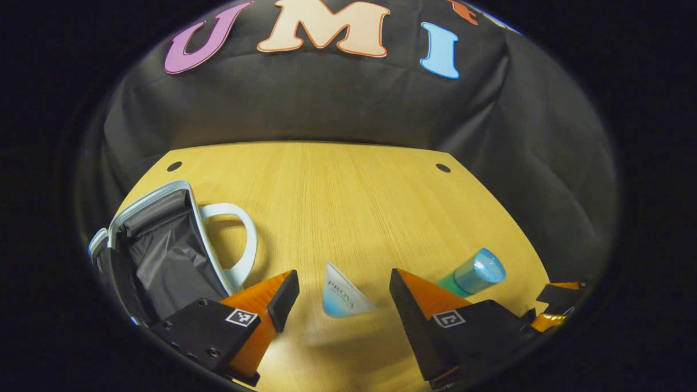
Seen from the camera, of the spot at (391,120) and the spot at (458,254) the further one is the spot at (391,120).
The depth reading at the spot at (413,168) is 47.7 cm.
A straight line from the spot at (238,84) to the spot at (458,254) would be 65.2 cm long.
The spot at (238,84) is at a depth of 31.9 cm.
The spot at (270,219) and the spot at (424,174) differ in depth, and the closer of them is the spot at (270,219).
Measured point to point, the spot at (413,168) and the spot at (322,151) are 25.5 cm apart.
